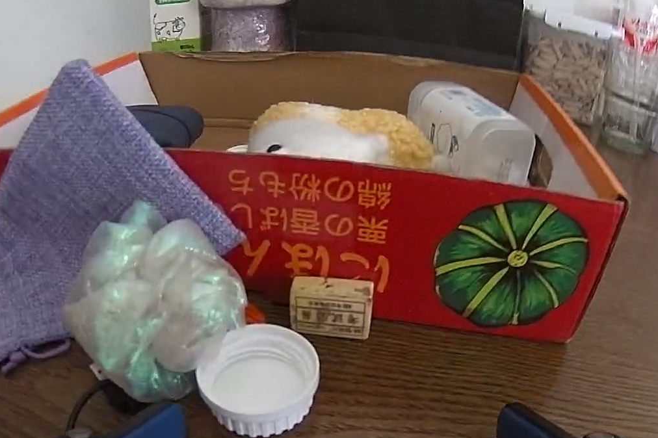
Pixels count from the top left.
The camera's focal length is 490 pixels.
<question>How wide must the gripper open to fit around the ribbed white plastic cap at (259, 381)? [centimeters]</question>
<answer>4.0cm</answer>
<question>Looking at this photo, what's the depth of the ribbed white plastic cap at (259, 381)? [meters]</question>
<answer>0.154m</answer>
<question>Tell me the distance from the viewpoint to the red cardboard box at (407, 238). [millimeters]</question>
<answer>176mm</answer>
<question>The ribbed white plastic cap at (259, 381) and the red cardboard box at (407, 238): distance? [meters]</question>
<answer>0.074m</answer>
